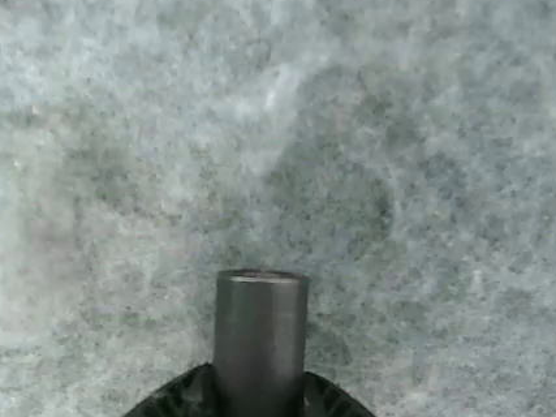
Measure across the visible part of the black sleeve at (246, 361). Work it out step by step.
Physical size ≈ 1.8 cm
Opposite edges: (213, 359), (302, 365)
Apparent size = sqrt((302 - 213)^2 + (365 - 359)^2) = 89 px
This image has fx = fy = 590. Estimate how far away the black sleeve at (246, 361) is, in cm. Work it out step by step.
Distance = focal length * physical size / apparent size = 590 * 1.8 / 89 = 11.9 cm
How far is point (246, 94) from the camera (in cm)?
12.2
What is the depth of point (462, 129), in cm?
12.3
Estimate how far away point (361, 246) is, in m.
0.128
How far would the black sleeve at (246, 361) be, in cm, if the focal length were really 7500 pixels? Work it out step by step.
Distance = focal length * physical size / apparent size = 7500 * 1.8 / 89 = 151.7 cm
